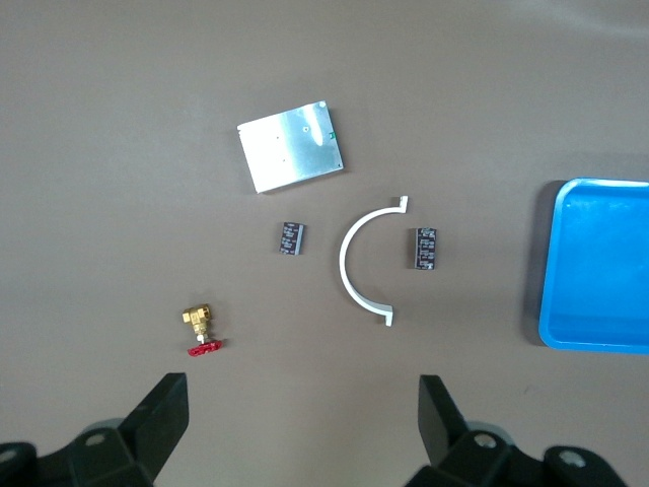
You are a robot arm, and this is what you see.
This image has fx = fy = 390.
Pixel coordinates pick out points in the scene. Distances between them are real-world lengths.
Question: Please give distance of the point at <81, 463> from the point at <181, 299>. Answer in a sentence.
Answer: The point at <181, 299> lies at a distance from the point at <81, 463> of about 0.560 m.

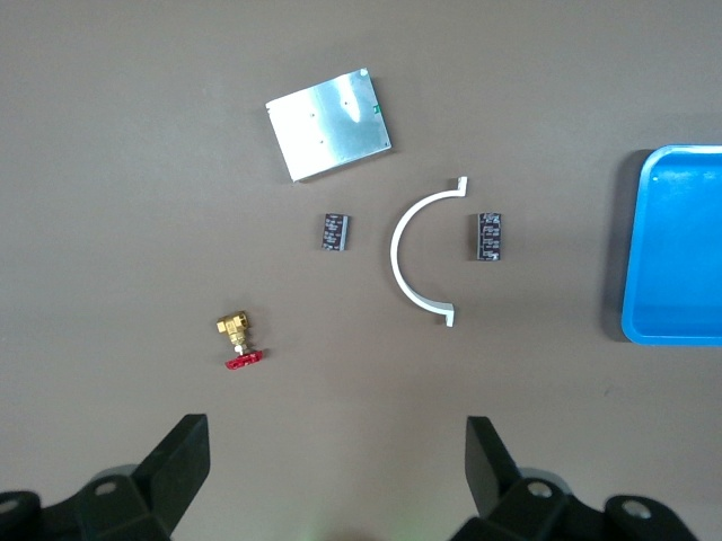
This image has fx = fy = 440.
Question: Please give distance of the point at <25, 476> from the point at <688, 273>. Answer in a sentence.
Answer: The point at <688, 273> lies at a distance from the point at <25, 476> of about 1.025 m.

